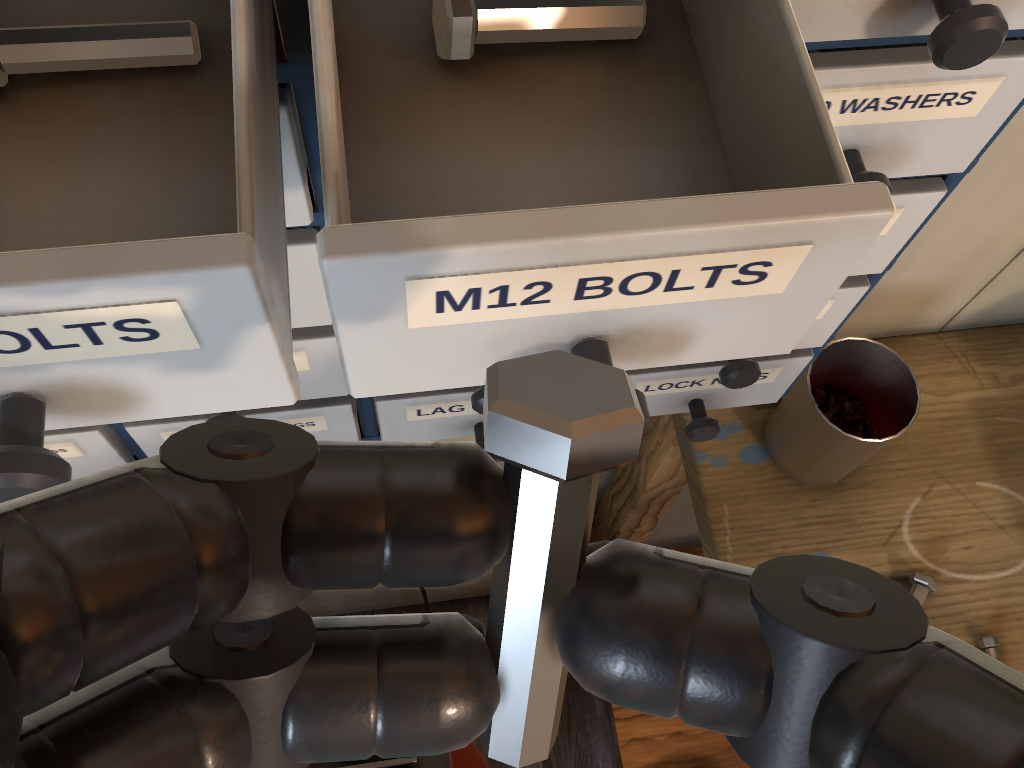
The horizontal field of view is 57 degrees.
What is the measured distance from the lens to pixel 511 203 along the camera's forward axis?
223 millimetres

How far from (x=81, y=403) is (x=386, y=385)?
0.059 metres

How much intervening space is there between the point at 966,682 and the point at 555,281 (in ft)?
0.323

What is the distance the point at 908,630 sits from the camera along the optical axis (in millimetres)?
95

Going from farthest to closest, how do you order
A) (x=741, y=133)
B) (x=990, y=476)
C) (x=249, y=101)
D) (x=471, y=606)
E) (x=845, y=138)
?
1. (x=471, y=606)
2. (x=990, y=476)
3. (x=845, y=138)
4. (x=741, y=133)
5. (x=249, y=101)

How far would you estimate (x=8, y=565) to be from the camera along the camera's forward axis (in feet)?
0.247

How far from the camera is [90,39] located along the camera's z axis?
22.0 centimetres

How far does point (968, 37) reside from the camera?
0.230 metres

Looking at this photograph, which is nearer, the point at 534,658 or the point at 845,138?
the point at 534,658

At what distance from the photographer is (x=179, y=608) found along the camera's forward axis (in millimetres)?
86

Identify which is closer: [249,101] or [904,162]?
[249,101]

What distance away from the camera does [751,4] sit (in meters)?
0.208

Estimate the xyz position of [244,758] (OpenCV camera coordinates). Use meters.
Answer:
(-0.028, 0.039, 0.098)

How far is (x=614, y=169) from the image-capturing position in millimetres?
229

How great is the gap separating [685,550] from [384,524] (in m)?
1.395

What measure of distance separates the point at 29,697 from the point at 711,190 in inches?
7.46

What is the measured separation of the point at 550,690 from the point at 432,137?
0.504 ft

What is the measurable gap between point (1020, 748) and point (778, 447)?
698 millimetres

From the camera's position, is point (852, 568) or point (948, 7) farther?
point (948, 7)

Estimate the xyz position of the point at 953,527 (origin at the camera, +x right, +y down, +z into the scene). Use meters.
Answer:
(0.356, 0.116, 0.763)

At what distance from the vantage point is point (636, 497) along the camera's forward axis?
98.4 centimetres

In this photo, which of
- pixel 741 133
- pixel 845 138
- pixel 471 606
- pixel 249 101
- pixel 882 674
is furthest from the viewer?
pixel 471 606

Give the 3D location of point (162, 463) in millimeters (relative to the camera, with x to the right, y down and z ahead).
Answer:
(-35, 8, 94)
